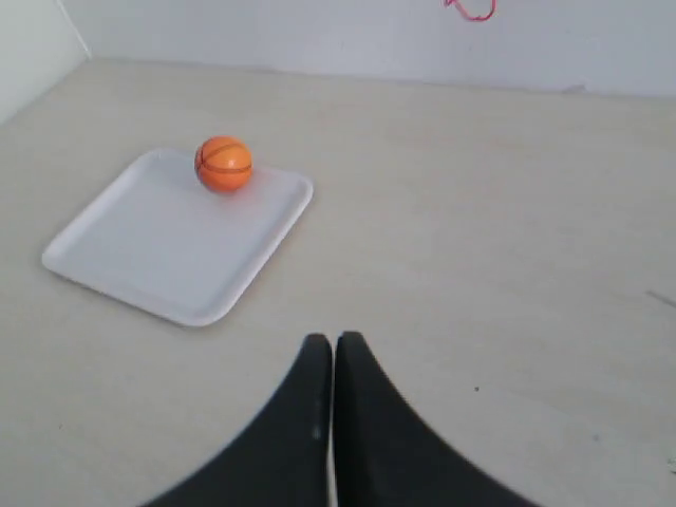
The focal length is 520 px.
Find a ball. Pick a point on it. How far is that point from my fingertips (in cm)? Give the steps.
Where the fingertips would meet: at (333, 371), depth ≈ 12.0 cm
Ball: at (224, 157), depth ≈ 52.8 cm
Ahead = object depth − fingertip depth = 52.8 − 12.0 = 40.8 cm
Right of the fingertips ≈ -11.3 cm
Down from the fingertips ≈ -10.8 cm
Straight-line distance = √(ahead² + right² + down²) = √(40.8² + (-11.3)² + (-10.8)²) = 43.7 cm
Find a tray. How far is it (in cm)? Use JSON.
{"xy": [174, 248], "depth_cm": 54.0}
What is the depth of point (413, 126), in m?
0.596
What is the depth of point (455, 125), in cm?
57.8
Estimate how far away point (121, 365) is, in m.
0.448
